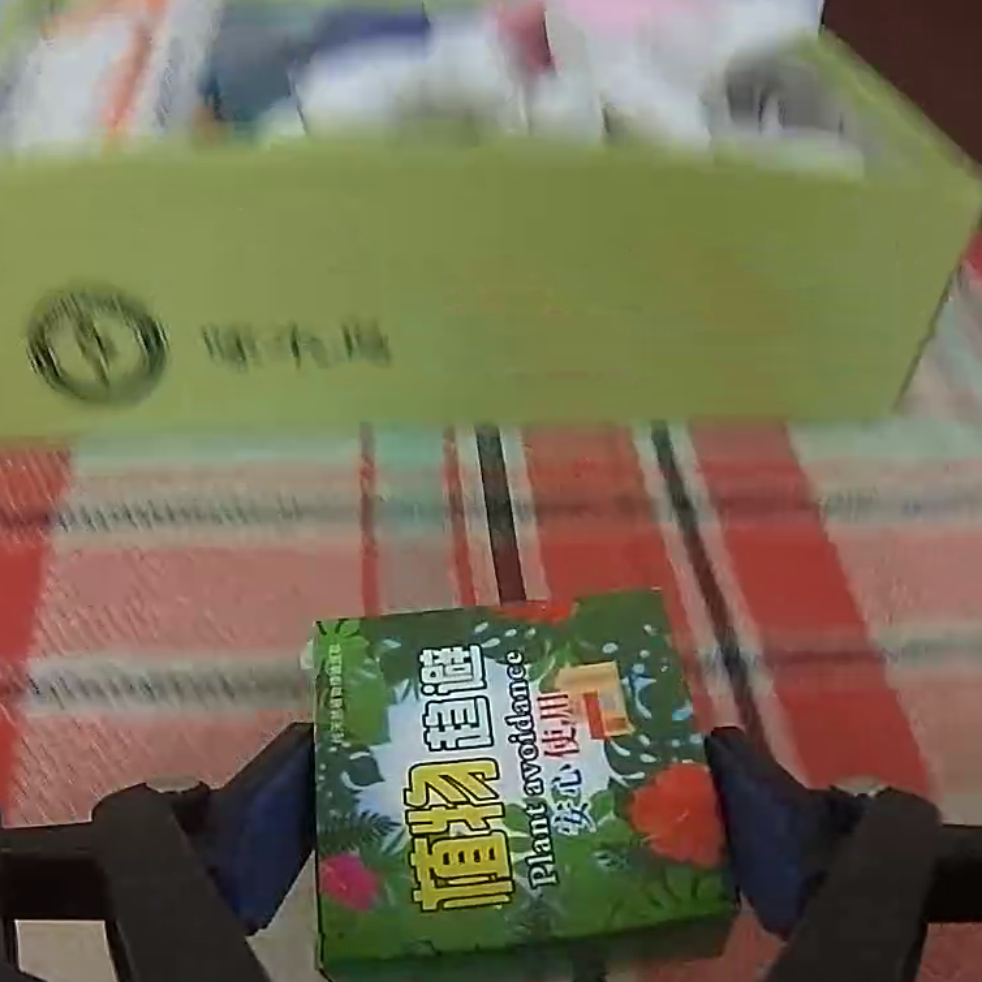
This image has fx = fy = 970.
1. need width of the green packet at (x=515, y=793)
Roughly 5.4 cm
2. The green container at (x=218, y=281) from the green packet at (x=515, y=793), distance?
Roughly 14.4 cm
